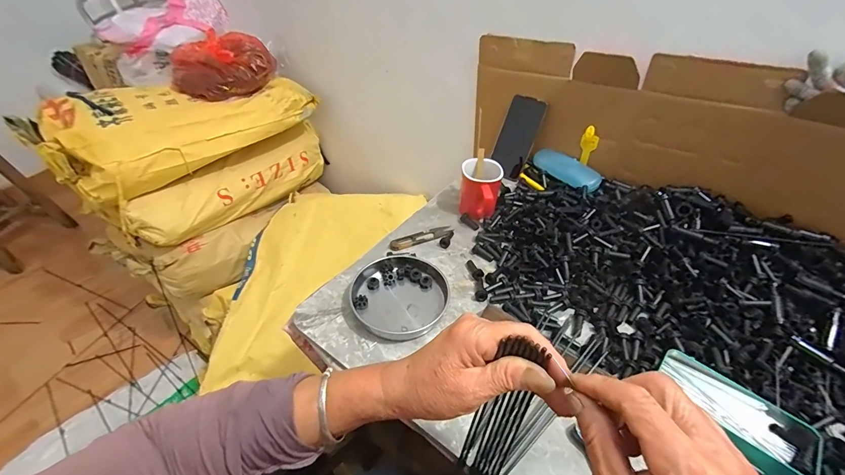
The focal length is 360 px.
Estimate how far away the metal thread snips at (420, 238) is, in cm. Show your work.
Edge pixels: (388, 247), (452, 228)
True span ≈ 11.6 cm
Apparent span = sqrt((452 - 388)^2 + (247 - 228)^2) = 67 px
Depth = focal length * true span / apparent span = 360 * 11.6 / 67 = 62.3 cm
